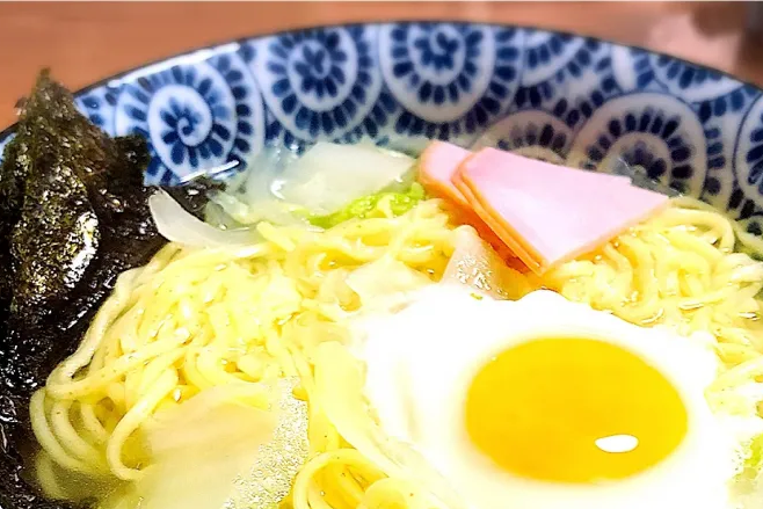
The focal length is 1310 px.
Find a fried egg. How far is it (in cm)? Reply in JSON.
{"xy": [561, 438], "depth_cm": 22.9}
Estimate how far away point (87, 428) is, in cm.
24.3
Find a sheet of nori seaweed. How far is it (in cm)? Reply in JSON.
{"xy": [37, 277], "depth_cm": 24.7}
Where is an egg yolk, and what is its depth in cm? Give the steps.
Location: (574, 412)
Endpoints: (465, 405), (685, 419)
Span in the image = √((685 - 465)² + (419 - 405)²) = 220 px
Real span ≈ 3.9 cm
Depth = focal length · real span / span in the image = 1310 · 3.9 / 220 = 23.2 cm
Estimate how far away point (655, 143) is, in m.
0.297
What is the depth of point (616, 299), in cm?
26.8
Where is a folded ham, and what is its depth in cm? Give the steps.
Location: (536, 201)
Endpoints: (420, 173), (642, 219)
Span in the image = √((642 - 420)² + (219 - 173)²) = 227 px
Real span ≈ 4.8 cm
Depth = focal length · real span / span in the image = 1310 · 4.8 / 227 = 27.7 cm
